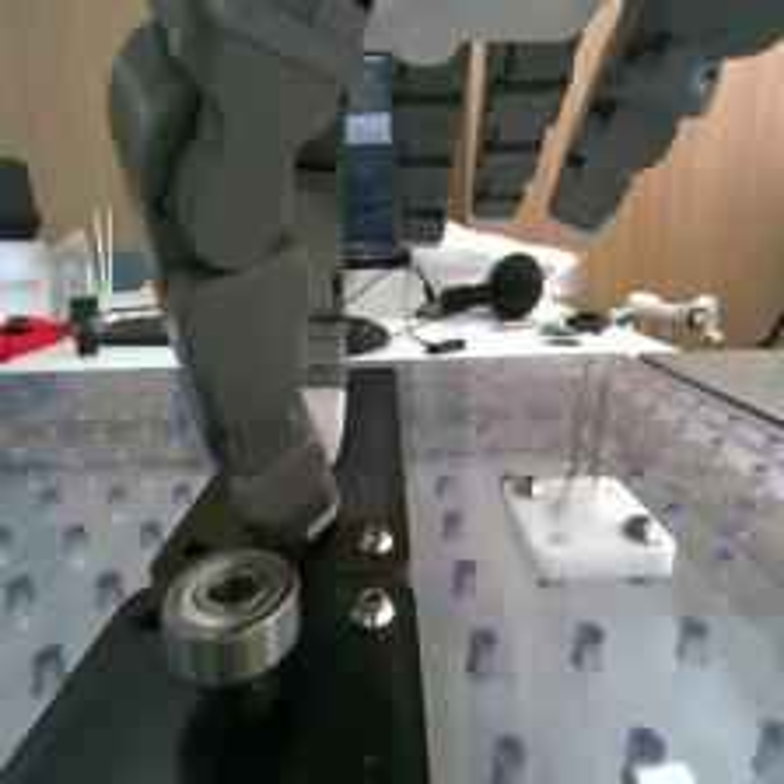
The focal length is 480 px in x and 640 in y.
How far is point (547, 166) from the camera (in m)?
2.45
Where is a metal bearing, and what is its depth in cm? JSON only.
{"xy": [232, 652], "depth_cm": 7.8}
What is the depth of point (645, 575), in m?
0.13
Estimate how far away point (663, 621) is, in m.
0.12
